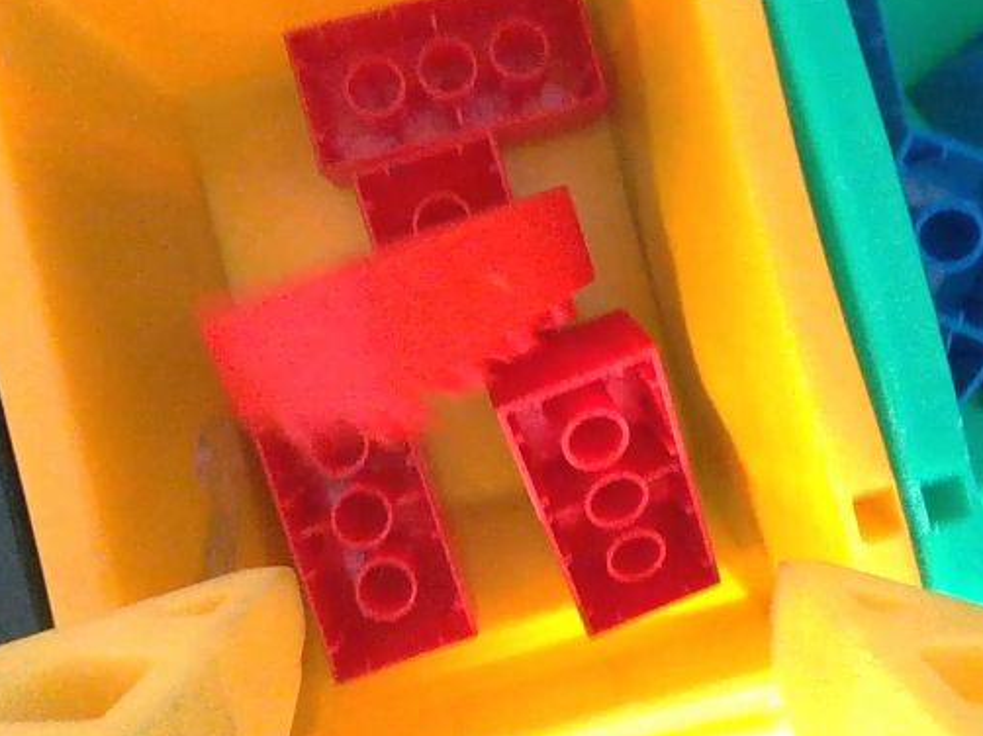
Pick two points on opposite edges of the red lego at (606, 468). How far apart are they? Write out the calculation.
True size ≈ 3.2 cm
Opposite edges: (533, 499), (680, 439)
Apparent size = √((680 - 533)² + (499 - 439)²) = 159 px
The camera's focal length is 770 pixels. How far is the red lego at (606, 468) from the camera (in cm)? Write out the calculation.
Distance from the camera = focal length × true size / apparent size = 770 × 3.2 / 159 = 15.5 cm
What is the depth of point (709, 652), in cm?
15.6
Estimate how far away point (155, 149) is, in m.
0.15
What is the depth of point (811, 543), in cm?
12.8
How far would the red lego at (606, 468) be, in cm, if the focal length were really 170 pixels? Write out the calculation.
Distance from the camera = focal length × true size / apparent size = 170 × 3.2 / 159 = 3.4 cm
